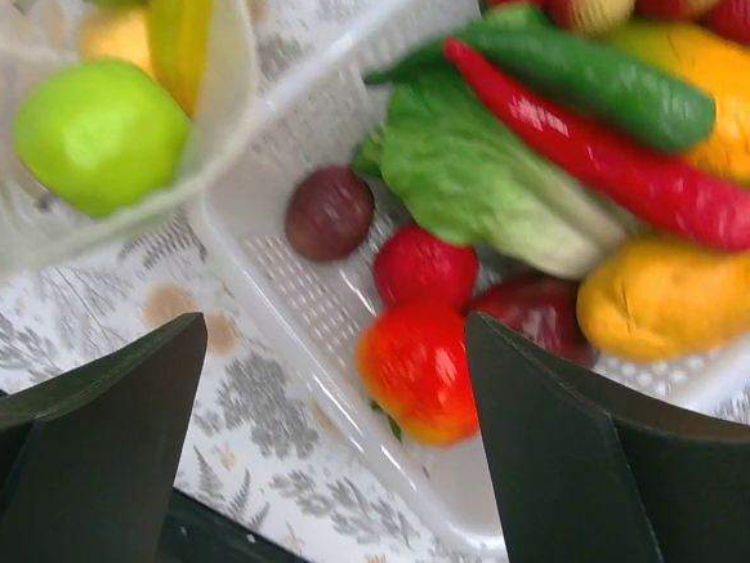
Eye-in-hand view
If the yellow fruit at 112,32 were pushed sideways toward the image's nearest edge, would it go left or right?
left
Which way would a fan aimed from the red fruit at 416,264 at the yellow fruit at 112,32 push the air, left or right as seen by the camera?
left
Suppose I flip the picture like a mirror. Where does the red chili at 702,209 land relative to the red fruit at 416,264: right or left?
left
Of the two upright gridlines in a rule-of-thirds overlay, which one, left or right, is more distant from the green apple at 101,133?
right
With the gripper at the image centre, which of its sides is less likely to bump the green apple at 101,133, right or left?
right
